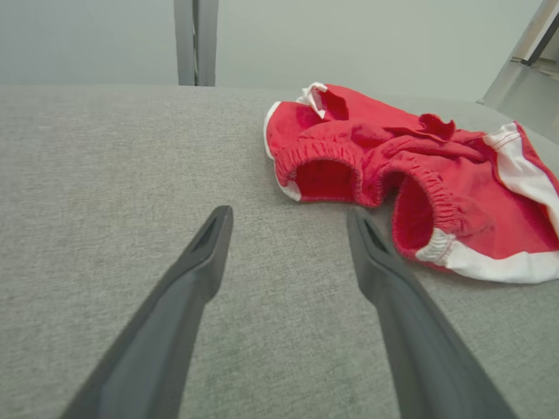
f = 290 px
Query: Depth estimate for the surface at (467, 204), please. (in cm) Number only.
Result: 17
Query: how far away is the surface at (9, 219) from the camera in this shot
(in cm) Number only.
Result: 15
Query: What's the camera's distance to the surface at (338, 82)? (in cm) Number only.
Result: 72
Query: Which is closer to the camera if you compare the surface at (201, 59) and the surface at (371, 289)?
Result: surface at (371, 289)
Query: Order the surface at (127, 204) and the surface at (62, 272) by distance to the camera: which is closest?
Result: surface at (62, 272)
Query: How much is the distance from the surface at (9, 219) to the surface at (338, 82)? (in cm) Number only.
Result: 73
